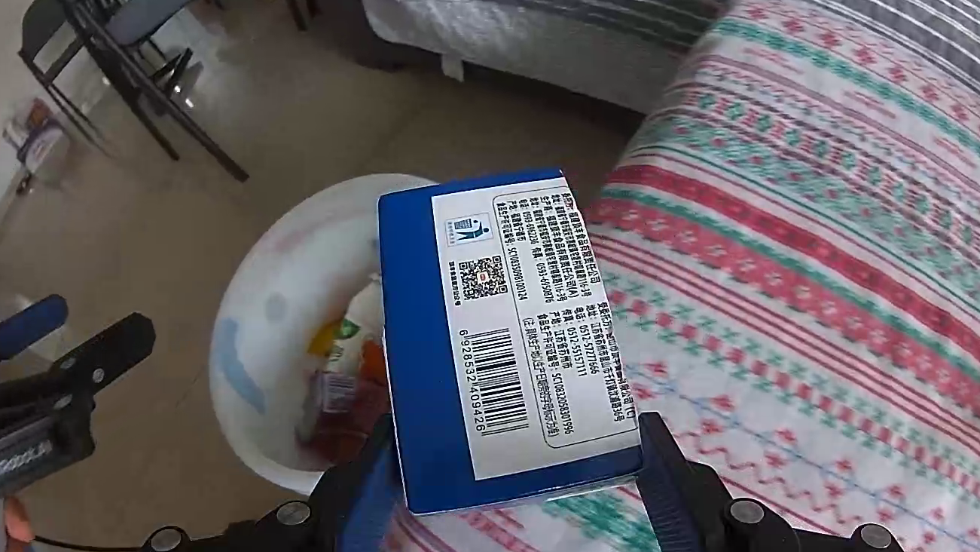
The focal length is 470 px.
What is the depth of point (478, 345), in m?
0.11
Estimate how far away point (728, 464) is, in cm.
15.3
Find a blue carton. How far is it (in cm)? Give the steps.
Pixel: (511, 394)
Edge pixels: (385, 356), (611, 323)
Size in the image = √((611 − 385)² + (356 − 323)²) = 228 px
Real size ≈ 5.4 cm
Distance from the camera = focal length × real size / size in the image = 470 × 5.4 / 228 = 11.1 cm
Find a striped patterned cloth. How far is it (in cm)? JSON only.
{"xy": [833, 248], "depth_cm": 18.1}
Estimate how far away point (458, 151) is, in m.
0.69
